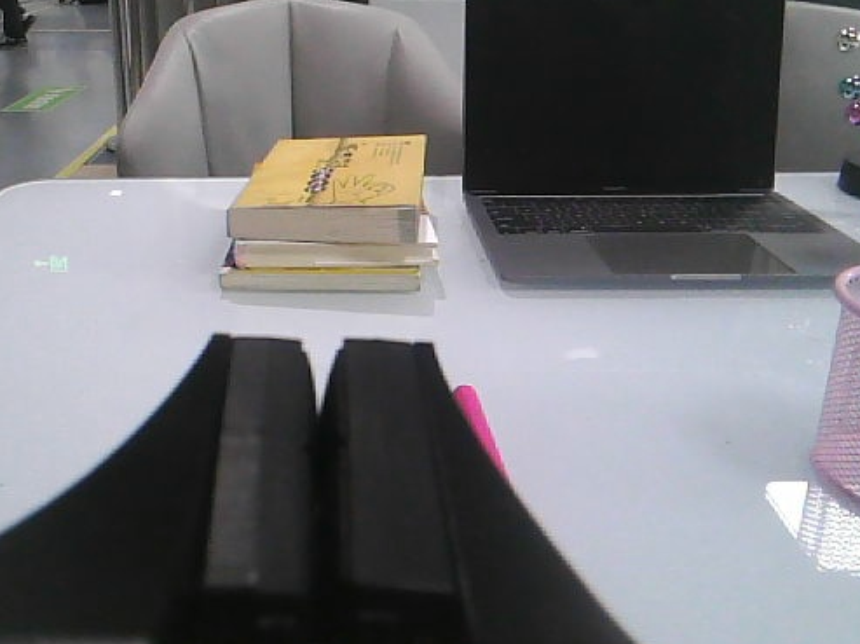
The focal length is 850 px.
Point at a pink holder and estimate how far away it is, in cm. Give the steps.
Location: (846, 451)
Edge pixels: (845, 271), (845, 489)
Size in the image = 489 - 271 = 218 px
Actual size ≈ 10.4 cm
Depth = focal length · actual size / size in the image = 850 · 10.4 / 218 = 40.6 cm
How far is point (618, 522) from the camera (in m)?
0.400
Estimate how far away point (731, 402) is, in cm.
49.7
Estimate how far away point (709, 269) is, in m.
0.655
